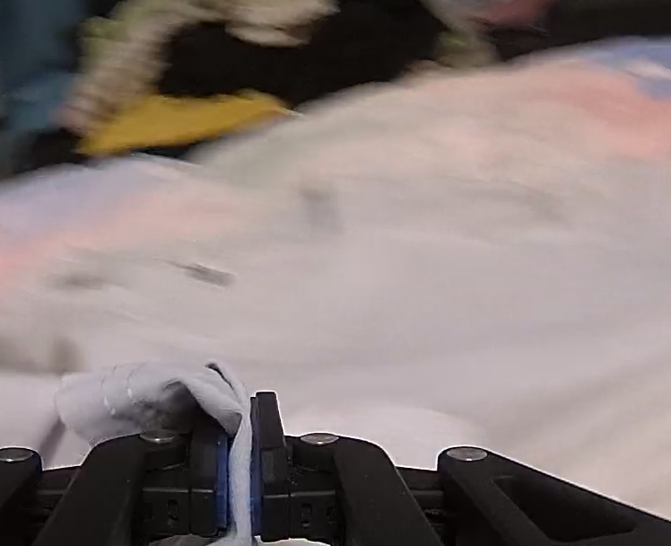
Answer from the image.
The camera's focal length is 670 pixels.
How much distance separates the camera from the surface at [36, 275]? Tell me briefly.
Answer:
Around 0.381 m.
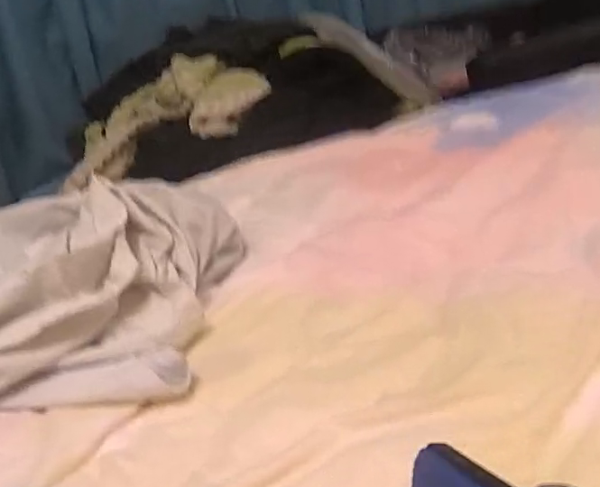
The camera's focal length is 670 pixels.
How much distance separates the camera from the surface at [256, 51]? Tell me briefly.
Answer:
Around 1.341 m.
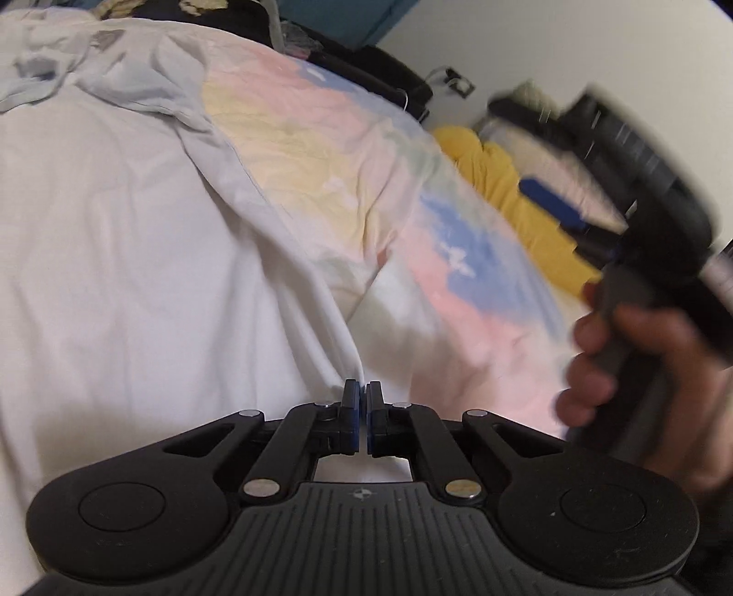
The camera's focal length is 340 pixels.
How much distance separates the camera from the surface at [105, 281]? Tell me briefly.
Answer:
Around 0.148 m.
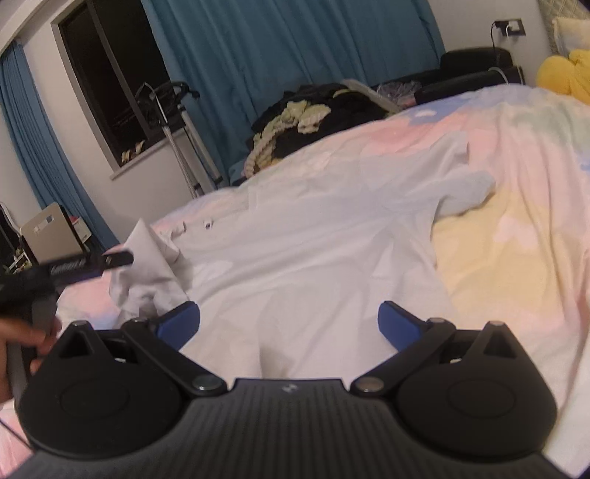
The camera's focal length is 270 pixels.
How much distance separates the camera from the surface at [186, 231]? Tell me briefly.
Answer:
Around 0.515 m.
